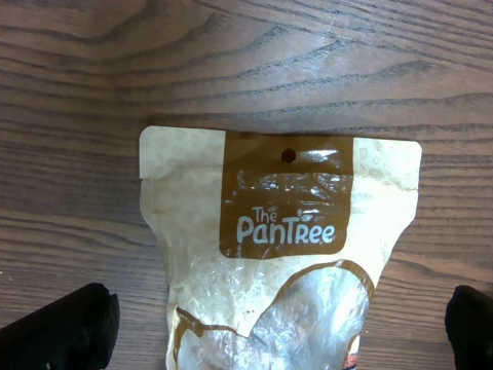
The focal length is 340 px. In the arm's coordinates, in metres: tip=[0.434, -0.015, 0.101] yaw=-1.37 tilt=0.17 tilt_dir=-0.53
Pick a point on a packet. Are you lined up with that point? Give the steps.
Packet: pixel (277, 212)
Where the gripper would land: (251, 200)
Gap right in the picture ≈ 0.013 m
Gap up in the picture ≈ -0.006 m
Picture right, in the arm's axes = (cos(yaw), sin(yaw)) = (cos(-1.37), sin(-1.37)) = (0.199, -0.980)
Picture up, in the arm's axes = (-sin(yaw), cos(yaw)) = (0.980, 0.199)
Move = gap right × picture right + gap up × picture up = 0.013 × (0.199, -0.980) + (-0.006) × (0.980, 0.199) = (-0.003, -0.014) m
Target = tip + move = (0.434, -0.015) + (-0.003, -0.014) = (0.431, -0.029) m
Length of the move = √((-0.003)² + (-0.014)²) = 0.014 m
Lined up (within 0.02 m)? 0.014 < 0.02, so yes
